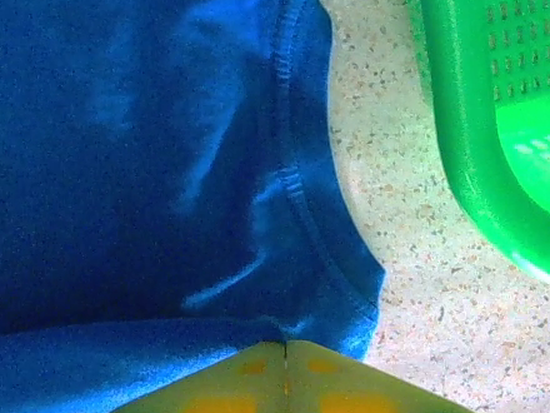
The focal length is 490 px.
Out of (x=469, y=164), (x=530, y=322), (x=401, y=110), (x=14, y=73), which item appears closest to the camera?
(x=469, y=164)

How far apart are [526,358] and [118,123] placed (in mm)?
240

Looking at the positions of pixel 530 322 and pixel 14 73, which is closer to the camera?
pixel 14 73

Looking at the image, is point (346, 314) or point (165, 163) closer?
point (165, 163)

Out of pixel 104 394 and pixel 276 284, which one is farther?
pixel 276 284

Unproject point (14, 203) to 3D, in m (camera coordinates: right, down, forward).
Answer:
(-0.108, -0.001, 0.203)

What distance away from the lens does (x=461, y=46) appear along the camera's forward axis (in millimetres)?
116

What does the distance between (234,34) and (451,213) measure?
13.1 cm

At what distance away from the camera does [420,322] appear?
24.9cm

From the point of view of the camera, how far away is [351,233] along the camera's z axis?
22.6 centimetres

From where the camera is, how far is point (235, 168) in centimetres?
21.2

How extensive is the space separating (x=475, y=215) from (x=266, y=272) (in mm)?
115

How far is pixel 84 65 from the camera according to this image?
0.636 feet

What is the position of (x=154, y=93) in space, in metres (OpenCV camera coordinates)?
(-0.050, -0.047, 0.199)

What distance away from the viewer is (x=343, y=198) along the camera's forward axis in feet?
0.728

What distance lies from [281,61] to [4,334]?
172 millimetres

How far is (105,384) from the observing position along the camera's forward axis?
0.201 m

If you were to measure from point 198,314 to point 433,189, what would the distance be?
0.406 ft

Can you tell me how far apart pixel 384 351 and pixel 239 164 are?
0.122 metres

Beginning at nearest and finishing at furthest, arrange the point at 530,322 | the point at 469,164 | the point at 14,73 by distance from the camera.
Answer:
the point at 469,164
the point at 14,73
the point at 530,322

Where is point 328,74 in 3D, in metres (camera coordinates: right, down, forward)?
(0.023, -0.056, 0.206)

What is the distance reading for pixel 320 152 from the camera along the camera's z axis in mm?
213

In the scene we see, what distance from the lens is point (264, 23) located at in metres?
0.196
